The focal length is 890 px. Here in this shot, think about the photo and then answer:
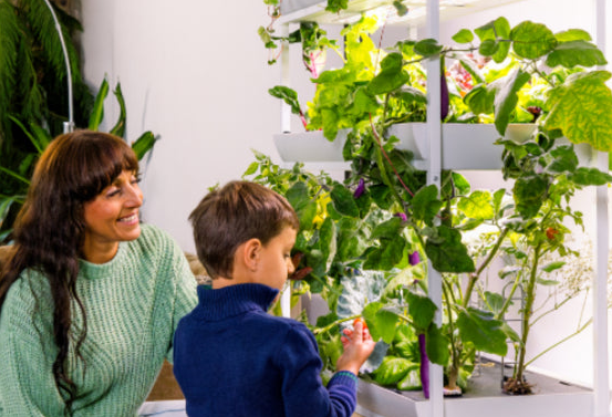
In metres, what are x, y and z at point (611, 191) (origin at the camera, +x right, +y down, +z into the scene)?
(0.58, -0.03, 1.69)

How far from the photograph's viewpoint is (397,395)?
4.60 ft

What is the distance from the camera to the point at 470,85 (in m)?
1.49

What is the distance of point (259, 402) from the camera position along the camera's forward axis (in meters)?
1.27

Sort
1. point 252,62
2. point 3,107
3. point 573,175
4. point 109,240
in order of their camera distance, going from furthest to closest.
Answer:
point 3,107, point 252,62, point 109,240, point 573,175

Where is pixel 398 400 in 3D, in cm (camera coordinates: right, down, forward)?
(15, 30, 139)

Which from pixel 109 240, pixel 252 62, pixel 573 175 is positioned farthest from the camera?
pixel 252 62

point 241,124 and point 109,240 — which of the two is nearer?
point 109,240

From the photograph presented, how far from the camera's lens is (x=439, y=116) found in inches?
53.2

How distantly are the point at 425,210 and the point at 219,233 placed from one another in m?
0.31

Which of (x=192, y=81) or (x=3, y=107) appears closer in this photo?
(x=192, y=81)

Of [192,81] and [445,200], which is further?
[192,81]

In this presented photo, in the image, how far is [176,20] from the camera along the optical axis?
12.9ft

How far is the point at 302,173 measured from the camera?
1620 millimetres

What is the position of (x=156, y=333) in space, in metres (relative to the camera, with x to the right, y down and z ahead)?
(-0.28, 0.23, 1.65)

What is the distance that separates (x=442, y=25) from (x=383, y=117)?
0.83 m

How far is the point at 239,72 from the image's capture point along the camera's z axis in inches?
124

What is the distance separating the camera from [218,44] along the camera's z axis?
11.1 ft

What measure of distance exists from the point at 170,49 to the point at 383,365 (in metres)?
2.80

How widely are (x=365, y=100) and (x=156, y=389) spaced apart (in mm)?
1404

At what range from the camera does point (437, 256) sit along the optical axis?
127 cm

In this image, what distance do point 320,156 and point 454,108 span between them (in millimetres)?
307

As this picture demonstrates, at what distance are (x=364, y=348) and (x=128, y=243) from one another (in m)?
0.52
